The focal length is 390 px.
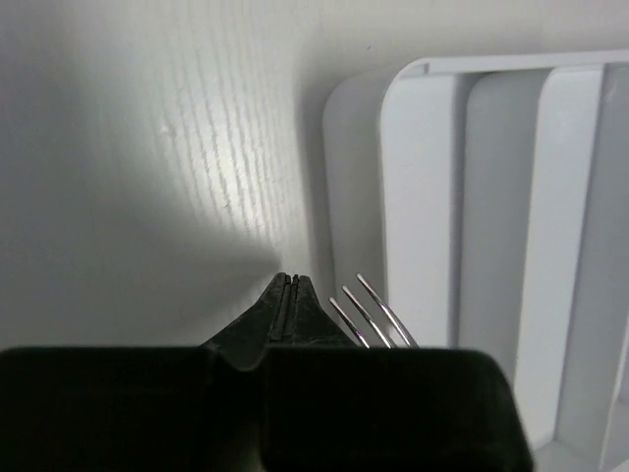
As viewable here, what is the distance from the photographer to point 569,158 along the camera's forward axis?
0.218m

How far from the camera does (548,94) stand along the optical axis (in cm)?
19.9

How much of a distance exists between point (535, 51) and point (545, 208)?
0.085 metres

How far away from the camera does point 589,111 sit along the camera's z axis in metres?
0.215

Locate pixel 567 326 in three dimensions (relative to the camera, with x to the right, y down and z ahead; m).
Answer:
(0.178, 0.060, 0.261)

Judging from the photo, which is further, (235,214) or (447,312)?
(447,312)

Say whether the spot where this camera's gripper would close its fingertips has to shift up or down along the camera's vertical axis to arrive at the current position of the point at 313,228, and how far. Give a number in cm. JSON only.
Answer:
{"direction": "up", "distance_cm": 2.2}

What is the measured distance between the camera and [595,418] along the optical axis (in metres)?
0.265

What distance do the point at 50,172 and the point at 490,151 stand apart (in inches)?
6.93

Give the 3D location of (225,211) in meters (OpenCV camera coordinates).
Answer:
(-0.031, -0.011, 0.149)

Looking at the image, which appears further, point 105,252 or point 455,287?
point 455,287

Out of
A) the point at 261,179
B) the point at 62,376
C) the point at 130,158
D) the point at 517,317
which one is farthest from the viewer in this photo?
the point at 517,317

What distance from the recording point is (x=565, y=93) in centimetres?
20.4

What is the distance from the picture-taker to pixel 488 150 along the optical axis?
17.7 cm

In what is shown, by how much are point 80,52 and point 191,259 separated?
0.250ft

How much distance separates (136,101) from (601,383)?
31.9 centimetres

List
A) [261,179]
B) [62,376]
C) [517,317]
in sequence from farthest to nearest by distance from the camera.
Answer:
[517,317], [261,179], [62,376]

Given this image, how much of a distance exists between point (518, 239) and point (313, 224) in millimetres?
94

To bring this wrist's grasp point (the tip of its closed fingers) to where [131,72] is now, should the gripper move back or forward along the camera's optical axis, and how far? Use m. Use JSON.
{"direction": "back", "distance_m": 0.025}

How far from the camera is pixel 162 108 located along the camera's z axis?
0.131 m

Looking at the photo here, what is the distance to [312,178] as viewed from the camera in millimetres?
160

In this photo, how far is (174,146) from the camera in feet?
0.445

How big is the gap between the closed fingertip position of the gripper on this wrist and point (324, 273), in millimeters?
28

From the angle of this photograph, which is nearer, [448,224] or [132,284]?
[132,284]

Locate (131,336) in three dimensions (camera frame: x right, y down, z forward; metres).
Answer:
(-0.067, 0.037, 0.146)

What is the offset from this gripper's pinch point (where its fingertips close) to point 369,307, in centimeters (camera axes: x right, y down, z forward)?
(3.0, 1.0, 0.6)

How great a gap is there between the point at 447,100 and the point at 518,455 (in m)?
0.173
